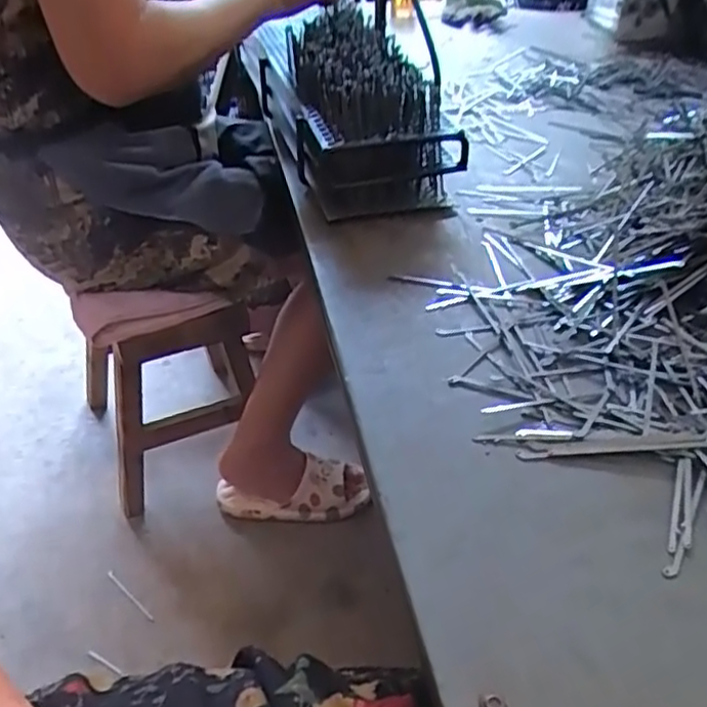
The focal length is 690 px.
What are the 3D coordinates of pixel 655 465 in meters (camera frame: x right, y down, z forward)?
(0.202, 0.075, 0.463)

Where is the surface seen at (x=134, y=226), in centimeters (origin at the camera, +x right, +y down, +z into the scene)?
(-25.6, -14.8, 80.7)

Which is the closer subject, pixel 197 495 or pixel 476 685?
pixel 476 685

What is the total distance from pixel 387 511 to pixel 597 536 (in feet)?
0.42

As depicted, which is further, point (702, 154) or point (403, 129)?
point (403, 129)

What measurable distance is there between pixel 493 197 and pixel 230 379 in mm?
686

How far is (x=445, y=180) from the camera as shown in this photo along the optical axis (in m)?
0.75

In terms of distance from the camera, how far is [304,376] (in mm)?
989

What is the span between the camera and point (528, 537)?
1.378 feet

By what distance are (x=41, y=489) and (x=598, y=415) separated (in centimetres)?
88.9

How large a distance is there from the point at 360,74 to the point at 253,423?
52.9cm

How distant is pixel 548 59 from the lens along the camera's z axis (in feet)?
3.96

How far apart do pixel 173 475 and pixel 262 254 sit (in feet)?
1.40

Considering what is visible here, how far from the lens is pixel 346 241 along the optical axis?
685 millimetres

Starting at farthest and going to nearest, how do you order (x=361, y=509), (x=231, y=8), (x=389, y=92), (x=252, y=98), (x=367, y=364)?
(x=252, y=98), (x=361, y=509), (x=231, y=8), (x=389, y=92), (x=367, y=364)

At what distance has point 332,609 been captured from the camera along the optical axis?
925 millimetres

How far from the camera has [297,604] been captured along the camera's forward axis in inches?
36.75

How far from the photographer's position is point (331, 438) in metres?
1.17

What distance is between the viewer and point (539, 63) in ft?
3.96

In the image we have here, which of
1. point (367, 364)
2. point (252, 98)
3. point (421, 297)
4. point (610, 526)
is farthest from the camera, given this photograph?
point (252, 98)

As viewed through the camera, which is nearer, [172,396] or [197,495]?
[197,495]

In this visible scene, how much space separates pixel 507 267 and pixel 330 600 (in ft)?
1.74

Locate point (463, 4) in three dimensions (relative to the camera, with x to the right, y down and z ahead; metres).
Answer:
(0.218, -0.692, 1.394)
